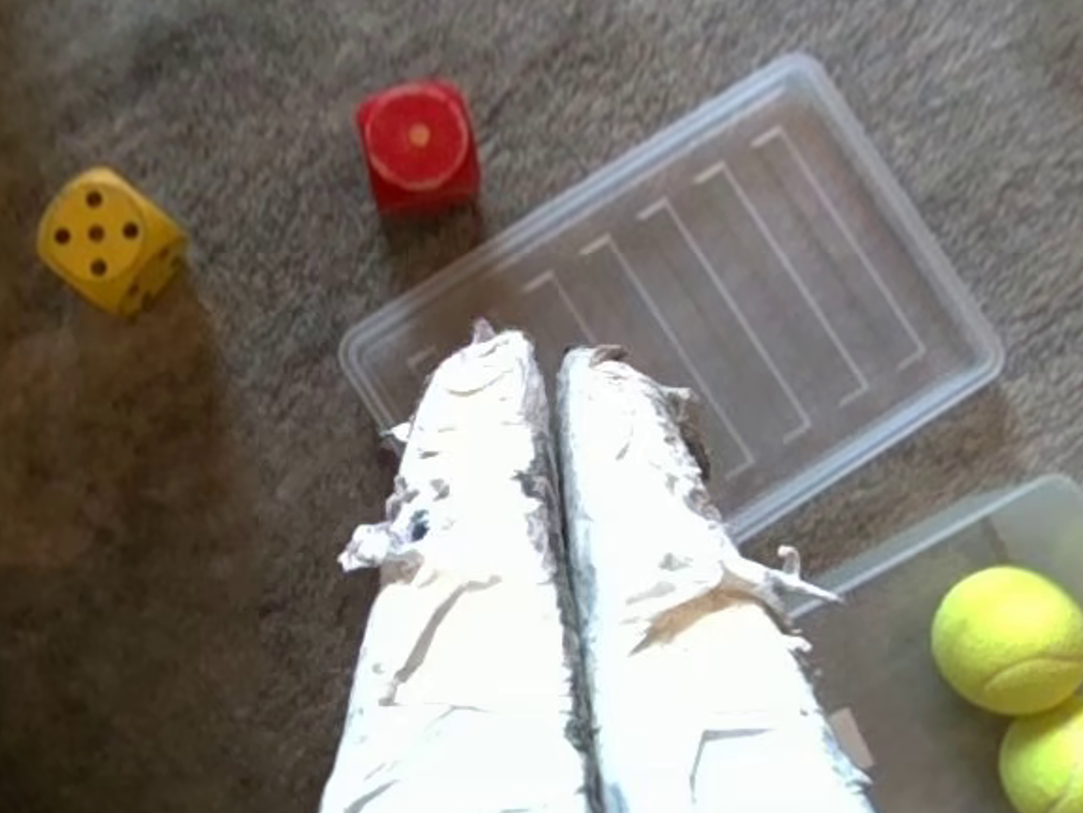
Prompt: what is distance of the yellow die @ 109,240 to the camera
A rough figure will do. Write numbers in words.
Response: fifty-four centimetres

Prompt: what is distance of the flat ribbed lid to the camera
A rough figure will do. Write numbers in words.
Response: fifty-eight centimetres

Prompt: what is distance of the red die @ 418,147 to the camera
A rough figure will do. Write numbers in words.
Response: fifty-four centimetres

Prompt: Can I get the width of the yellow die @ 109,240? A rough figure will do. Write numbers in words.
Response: six centimetres

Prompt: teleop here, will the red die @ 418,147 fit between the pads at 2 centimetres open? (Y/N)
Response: N

